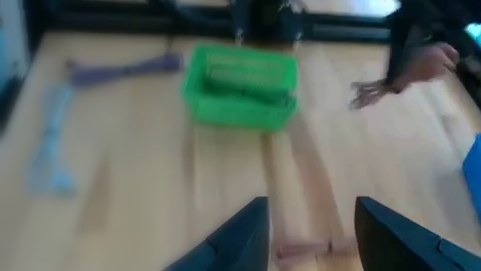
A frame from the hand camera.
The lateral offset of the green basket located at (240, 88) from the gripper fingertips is 77 mm left.
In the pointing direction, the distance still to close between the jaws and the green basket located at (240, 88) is 386 mm.
